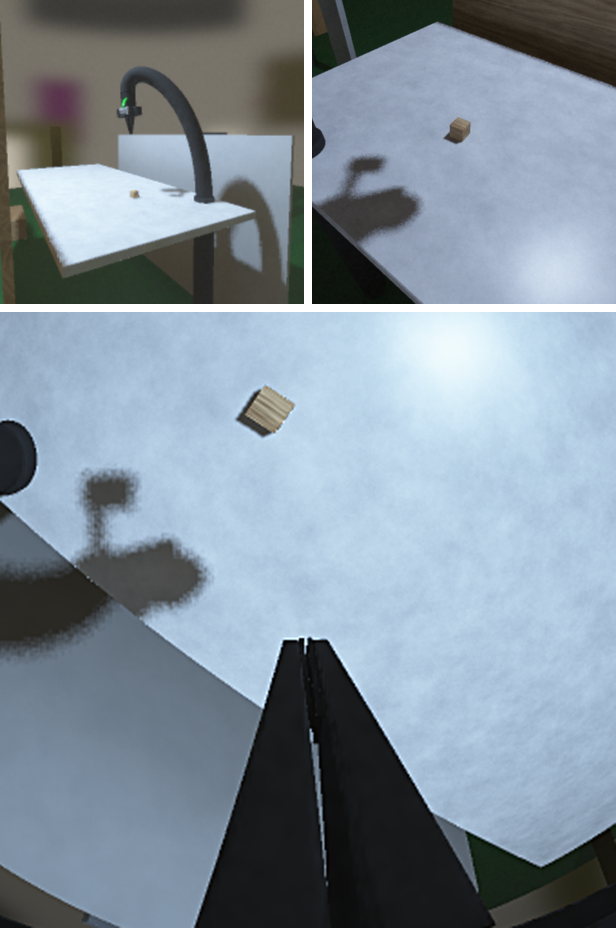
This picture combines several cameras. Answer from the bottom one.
Query: What's the planar correction from the current tool axis to the block?
Result: left 1.0 cm, then up 4.7 cm
Query: If the gripper moves 20 cm in the direction it points, is it still short of the block, or not?
Result: yes
